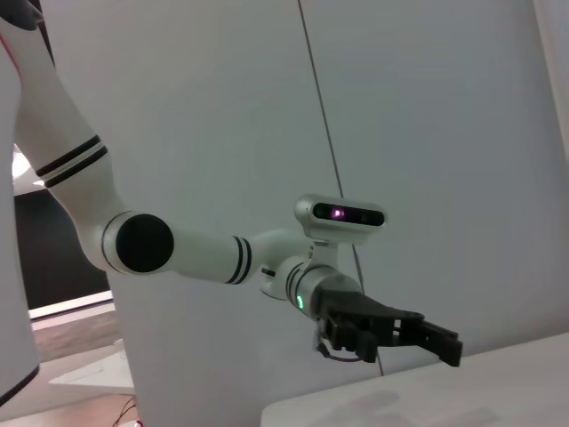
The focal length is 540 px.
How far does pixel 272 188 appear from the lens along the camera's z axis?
85.1 cm

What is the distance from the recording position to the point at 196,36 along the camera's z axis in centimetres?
82.7

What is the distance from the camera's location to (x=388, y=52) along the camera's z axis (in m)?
0.845

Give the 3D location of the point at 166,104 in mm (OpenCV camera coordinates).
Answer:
(-191, -171, 833)

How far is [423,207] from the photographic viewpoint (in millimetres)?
869

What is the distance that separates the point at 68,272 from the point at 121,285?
2.169 meters

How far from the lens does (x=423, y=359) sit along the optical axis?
0.881 meters

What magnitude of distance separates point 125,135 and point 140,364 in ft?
1.179

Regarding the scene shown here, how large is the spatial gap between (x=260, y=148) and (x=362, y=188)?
174mm

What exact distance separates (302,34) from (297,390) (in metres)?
0.566

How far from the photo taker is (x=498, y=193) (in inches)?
34.45

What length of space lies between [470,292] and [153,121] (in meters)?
0.576

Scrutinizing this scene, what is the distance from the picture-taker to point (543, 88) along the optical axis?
2.837 feet

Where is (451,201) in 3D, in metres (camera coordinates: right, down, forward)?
(0.259, -0.022, 0.871)

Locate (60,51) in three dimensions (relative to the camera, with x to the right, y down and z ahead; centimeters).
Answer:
(-34.7, -24.7, 81.8)

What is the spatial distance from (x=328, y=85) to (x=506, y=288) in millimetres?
439

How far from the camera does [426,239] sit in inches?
34.41

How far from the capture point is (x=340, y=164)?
85.5 cm
